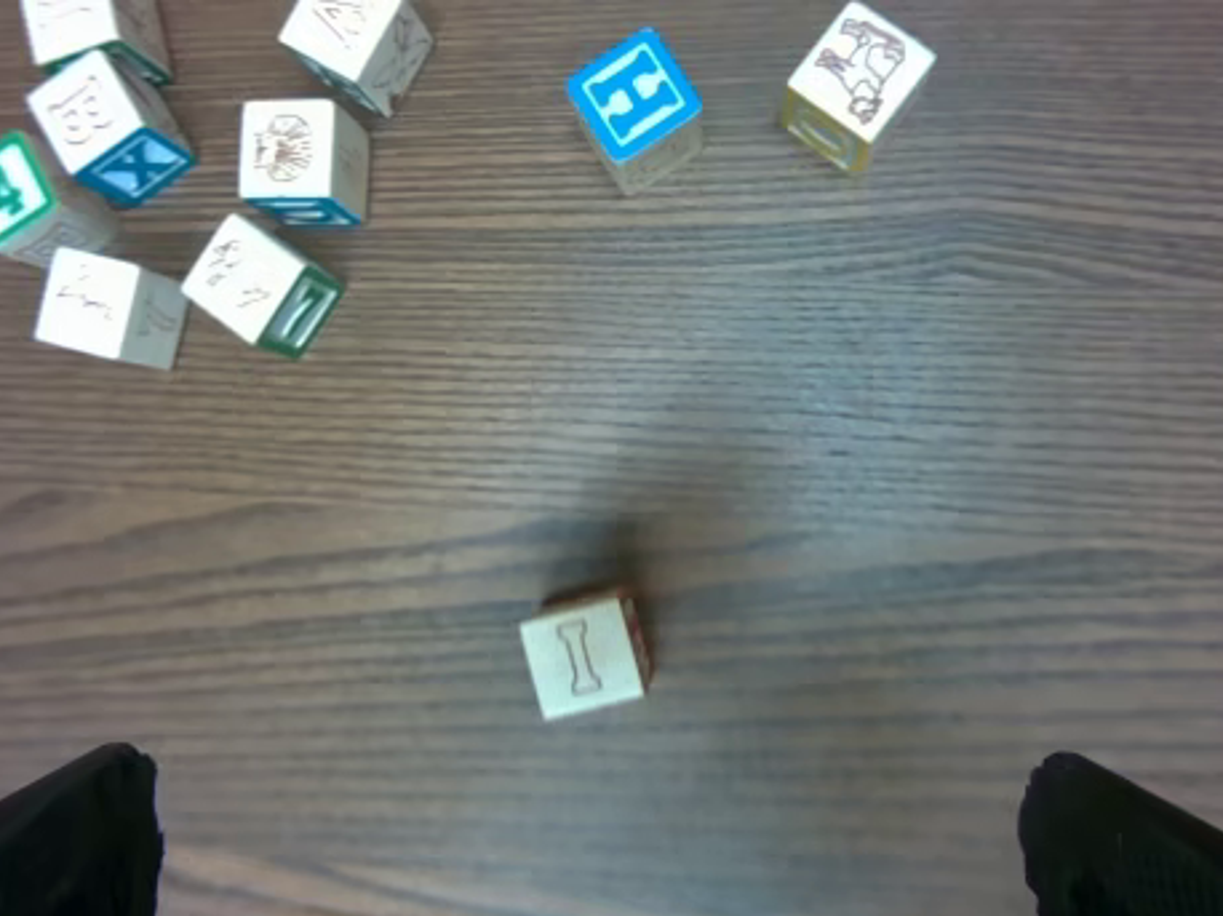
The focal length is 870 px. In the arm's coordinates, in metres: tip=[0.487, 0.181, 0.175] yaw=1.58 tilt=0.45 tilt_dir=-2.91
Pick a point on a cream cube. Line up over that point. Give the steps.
Cream cube: at (116, 305)
Where the gripper would land: (672, 596)
Offset right in the image ≈ -0.171 m
Offset up in the image ≈ 0.090 m
Image right, in the arm's axes = (cos(yaw), sin(yaw)) = (cos(1.58), sin(1.58)) = (-0.009, 1.000)
Image up, in the arm's axes = (-sin(yaw), cos(yaw)) = (-1.000, -0.009)
Move = offset right × image right + offset up × image up = -0.171 × (-0.009, 1.000) + 0.090 × (-1.000, -0.009) = (-0.088, -0.172) m
Goal = tip + move = (0.487, 0.181) + (-0.088, -0.172) = (0.399, 0.009) m
Distance to move = √((-0.088)² + (-0.172)²) = 0.193 m
Lined up to begin with (within 0.02 m)? 0.193 ≥ 0.02, so no
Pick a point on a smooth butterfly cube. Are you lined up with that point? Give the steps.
Smooth butterfly cube: at (863, 70)
Where the gripper would land: (672, 596)
Offset right in the image ≈ 0.053 m
Offset up in the image ≈ 0.149 m
Image right, in the arm's axes = (cos(yaw), sin(yaw)) = (cos(1.58), sin(1.58)) = (-0.009, 1.000)
Image up, in the arm's axes = (-sin(yaw), cos(yaw)) = (-1.000, -0.009)
Move = offset right × image right + offset up × image up = 0.053 × (-0.009, 1.000) + 0.149 × (-1.000, -0.009) = (-0.149, 0.052) m
Goal = tip + move = (0.487, 0.181) + (-0.149, 0.052) = (0.338, 0.233) m
Distance to move = √((-0.149)² + 0.052²) = 0.158 m
Lined up (within 0.02 m)? 0.158 ≥ 0.02, so no
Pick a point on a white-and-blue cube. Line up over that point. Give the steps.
White-and-blue cube: at (631, 92)
Where the gripper would land: (672, 596)
Offset right in the image ≈ -0.011 m
Offset up in the image ≈ 0.145 m
Image right, in the arm's axes = (cos(yaw), sin(yaw)) = (cos(1.58), sin(1.58)) = (-0.009, 1.000)
Image up, in the arm's axes = (-sin(yaw), cos(yaw)) = (-1.000, -0.009)
Move = offset right × image right + offset up × image up = -0.011 × (-0.009, 1.000) + 0.145 × (-1.000, -0.009) = (-0.145, -0.012) m
Goal = tip + move = (0.487, 0.181) + (-0.145, -0.012) = (0.342, 0.169) m
Distance to move = √((-0.145)² + (-0.012)²) = 0.145 m
Lined up to begin with (within 0.02 m)? 0.145 ≥ 0.02, so no
